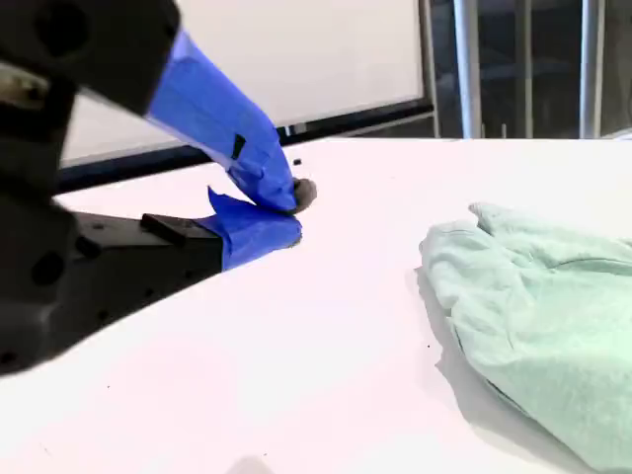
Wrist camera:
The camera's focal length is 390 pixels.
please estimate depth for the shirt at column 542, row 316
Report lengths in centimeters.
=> 14.3
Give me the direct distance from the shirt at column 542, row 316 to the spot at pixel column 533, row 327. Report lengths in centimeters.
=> 0.9
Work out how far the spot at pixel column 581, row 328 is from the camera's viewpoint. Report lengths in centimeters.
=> 13.2
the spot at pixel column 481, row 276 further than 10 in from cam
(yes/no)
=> no
